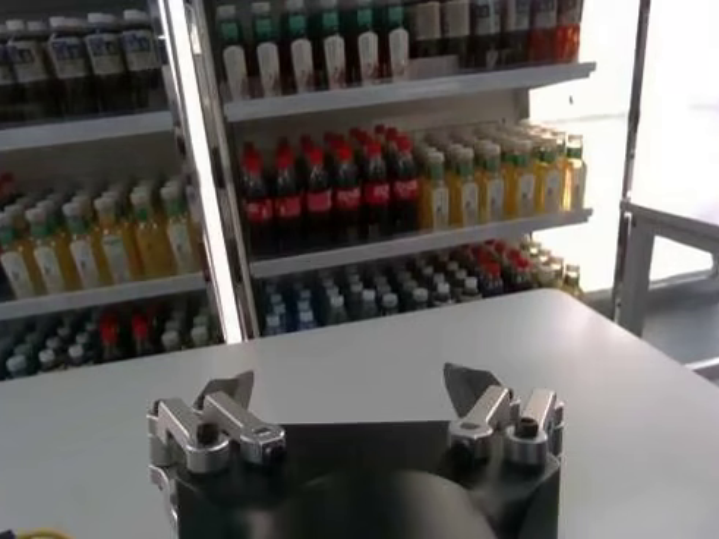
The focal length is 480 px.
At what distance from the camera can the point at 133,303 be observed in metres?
1.252

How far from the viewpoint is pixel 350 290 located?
49.91 inches

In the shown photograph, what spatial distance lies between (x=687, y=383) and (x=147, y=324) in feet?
3.558

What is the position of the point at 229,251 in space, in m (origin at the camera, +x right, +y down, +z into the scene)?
(-0.279, -0.039, 1.011)

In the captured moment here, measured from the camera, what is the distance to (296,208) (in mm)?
1135

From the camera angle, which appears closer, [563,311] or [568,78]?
[563,311]

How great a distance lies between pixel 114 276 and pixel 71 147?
1.521ft

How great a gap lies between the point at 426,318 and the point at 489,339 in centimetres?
9.3

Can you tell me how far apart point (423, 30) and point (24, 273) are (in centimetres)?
106.7

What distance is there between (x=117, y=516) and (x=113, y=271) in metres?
0.832

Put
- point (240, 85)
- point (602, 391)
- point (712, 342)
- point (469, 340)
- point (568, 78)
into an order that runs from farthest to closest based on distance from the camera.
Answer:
point (712, 342)
point (568, 78)
point (240, 85)
point (469, 340)
point (602, 391)

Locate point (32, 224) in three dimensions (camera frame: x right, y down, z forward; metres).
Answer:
(-0.726, -0.099, 1.027)

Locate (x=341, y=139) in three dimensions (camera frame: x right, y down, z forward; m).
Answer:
(-0.047, -0.334, 1.239)

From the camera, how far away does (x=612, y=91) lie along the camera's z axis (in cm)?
179.6

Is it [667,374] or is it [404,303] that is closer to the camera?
[667,374]

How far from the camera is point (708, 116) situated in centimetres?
199.6

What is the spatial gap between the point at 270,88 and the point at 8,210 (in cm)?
65.2

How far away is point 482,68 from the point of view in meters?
1.165

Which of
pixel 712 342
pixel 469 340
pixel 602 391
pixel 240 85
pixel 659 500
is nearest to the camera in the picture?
pixel 659 500

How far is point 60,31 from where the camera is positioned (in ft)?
3.180

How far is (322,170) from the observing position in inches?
44.40

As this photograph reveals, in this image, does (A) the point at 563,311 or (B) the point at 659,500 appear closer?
(B) the point at 659,500

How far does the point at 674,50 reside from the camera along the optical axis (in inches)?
73.67
